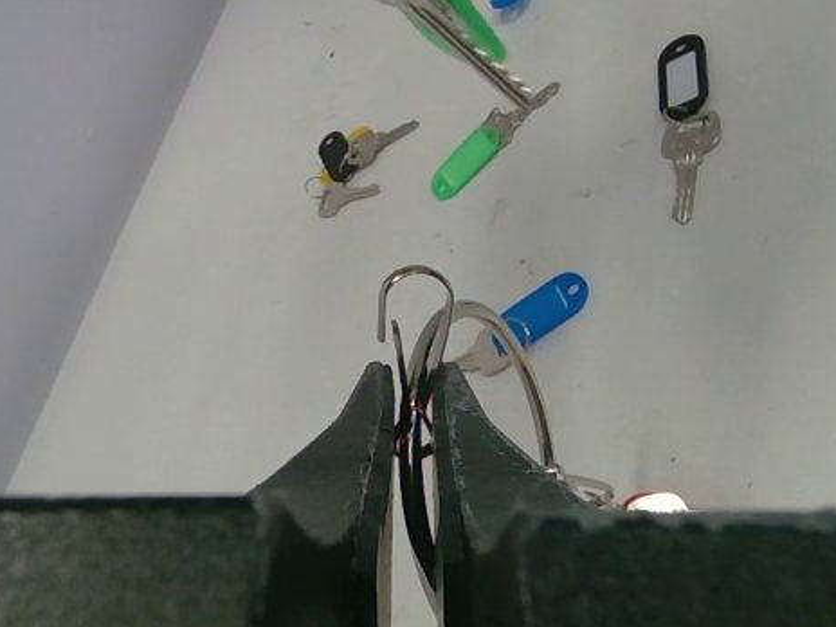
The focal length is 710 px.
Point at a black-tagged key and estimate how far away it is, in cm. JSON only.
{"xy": [683, 78], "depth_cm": 31.5}
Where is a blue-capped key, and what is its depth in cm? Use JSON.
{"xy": [555, 303], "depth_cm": 30.5}
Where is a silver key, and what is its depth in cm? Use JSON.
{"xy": [692, 137], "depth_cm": 29.9}
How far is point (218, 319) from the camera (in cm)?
49.1
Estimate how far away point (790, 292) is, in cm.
24.6
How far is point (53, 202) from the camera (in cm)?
67.1
